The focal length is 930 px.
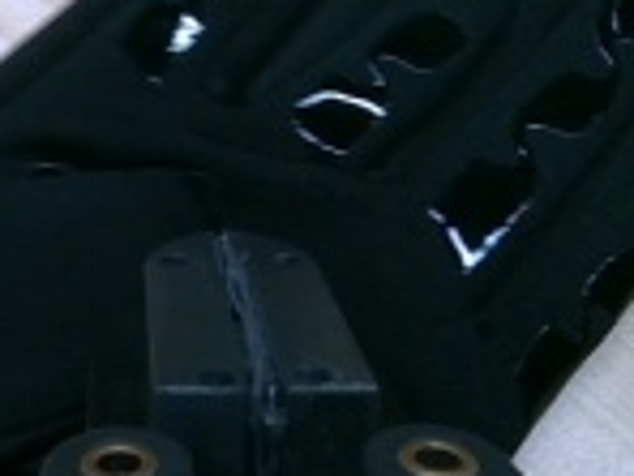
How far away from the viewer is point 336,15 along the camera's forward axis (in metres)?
0.168

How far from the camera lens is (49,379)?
0.372 ft

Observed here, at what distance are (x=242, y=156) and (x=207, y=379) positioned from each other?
74 mm

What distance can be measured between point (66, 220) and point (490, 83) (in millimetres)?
74

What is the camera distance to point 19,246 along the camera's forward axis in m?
0.126

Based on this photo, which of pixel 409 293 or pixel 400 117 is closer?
pixel 409 293

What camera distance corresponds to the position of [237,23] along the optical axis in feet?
0.538

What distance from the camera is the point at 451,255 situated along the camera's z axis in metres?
0.136

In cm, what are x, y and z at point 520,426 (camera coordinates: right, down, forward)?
(2.4, 2.3, 12.1)

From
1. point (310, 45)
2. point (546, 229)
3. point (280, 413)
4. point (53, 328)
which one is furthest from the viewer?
point (310, 45)

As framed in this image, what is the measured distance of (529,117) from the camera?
15.4 cm

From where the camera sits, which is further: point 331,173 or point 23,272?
point 331,173

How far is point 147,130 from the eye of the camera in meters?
0.147

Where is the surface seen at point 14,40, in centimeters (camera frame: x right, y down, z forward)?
(-5.4, -3.6, 16.1)

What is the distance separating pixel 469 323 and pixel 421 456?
0.056 m

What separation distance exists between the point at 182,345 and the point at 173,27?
0.315 ft

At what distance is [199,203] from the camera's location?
0.453 ft

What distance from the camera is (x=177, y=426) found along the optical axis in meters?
0.073

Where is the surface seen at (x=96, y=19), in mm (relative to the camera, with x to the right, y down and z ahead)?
(-39, -39, 161)

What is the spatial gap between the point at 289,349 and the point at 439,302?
5.3 cm

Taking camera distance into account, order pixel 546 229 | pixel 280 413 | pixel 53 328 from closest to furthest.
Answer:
pixel 280 413, pixel 53 328, pixel 546 229

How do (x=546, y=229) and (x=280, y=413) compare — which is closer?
(x=280, y=413)

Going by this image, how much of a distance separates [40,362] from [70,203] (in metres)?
0.027
